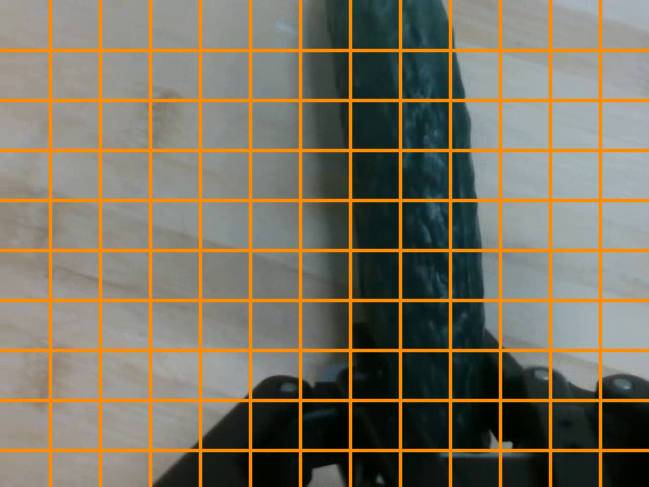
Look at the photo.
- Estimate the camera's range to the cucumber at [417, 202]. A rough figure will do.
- around 15 cm
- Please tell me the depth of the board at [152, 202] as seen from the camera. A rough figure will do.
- around 22 cm
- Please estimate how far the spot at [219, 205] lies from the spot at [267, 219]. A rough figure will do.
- around 2 cm
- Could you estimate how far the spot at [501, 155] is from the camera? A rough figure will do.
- around 22 cm
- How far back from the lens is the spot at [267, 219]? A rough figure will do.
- around 22 cm
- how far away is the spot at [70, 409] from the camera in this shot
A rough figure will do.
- around 21 cm
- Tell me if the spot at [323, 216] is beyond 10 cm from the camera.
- yes
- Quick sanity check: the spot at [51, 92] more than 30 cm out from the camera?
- no
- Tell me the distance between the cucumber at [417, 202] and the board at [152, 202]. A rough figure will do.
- around 11 cm
